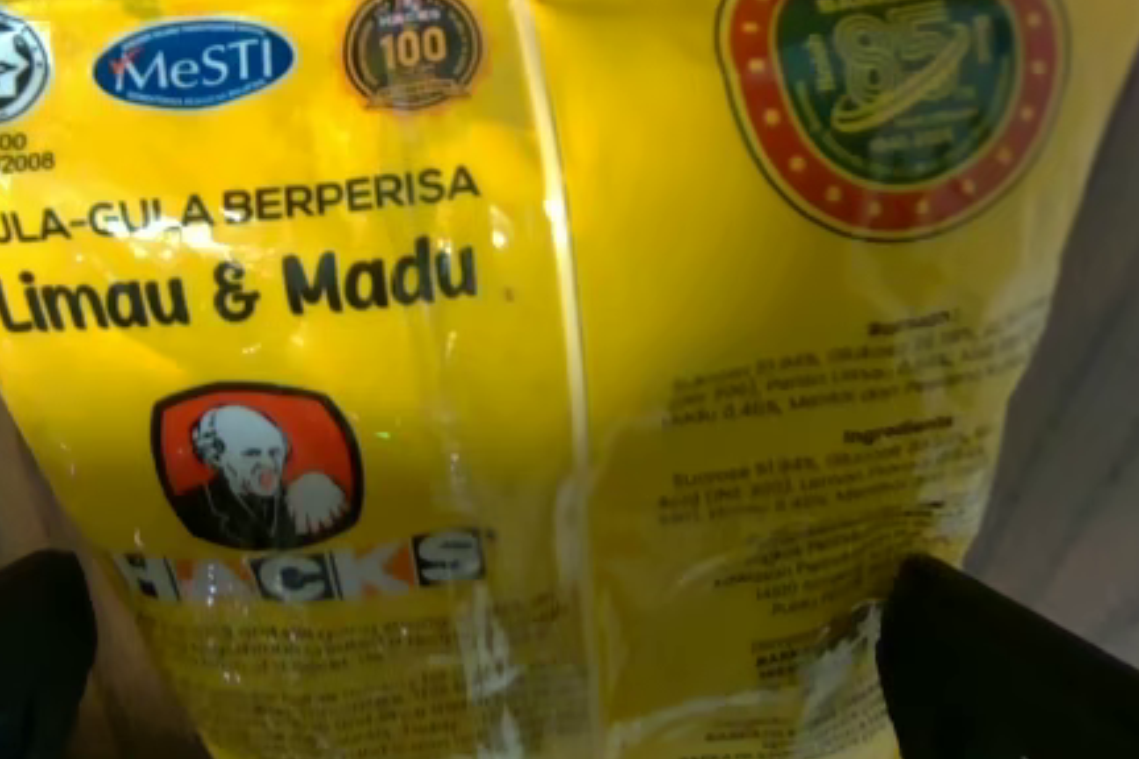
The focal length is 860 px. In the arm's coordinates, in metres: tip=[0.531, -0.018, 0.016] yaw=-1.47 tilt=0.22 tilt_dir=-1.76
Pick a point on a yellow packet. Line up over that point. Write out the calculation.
Yellow packet: at (481, 164)
Going straight down, the gripper lands at: (470, 599)
Gap right in the image ≈ 0.000 m
Gap up in the image ≈ 0.052 m
Image right, in the arm's axes = (cos(yaw), sin(yaw)) = (cos(-1.47), sin(-1.47)) = (0.101, -0.995)
Image up, in the arm's axes = (-sin(yaw), cos(yaw)) = (0.995, 0.101)
Move = gap right · image right + gap up · image up = 0.000 · (0.101, -0.995) + 0.052 · (0.995, 0.101) = (0.052, 0.005) m
Target = tip + move = (0.531, -0.018) + (0.052, 0.005) = (0.583, -0.013) m
Length of the move = √(0.052² + 0.005²) = 0.052 m
Lined up before moving (within 0.02 m)? 0.052 ≥ 0.02, so no
